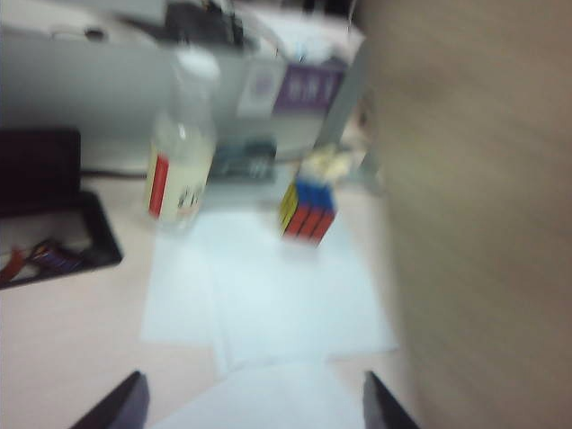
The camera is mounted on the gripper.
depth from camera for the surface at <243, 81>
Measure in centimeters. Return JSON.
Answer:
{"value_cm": 54.7}
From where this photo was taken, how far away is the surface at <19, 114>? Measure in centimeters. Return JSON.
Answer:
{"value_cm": 43.1}
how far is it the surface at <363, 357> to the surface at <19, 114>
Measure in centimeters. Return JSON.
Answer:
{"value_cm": 45.0}
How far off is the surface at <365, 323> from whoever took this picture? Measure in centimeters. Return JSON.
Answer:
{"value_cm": 48.9}
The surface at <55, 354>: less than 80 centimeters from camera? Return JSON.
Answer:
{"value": true}
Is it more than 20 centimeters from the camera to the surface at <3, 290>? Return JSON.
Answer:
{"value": true}
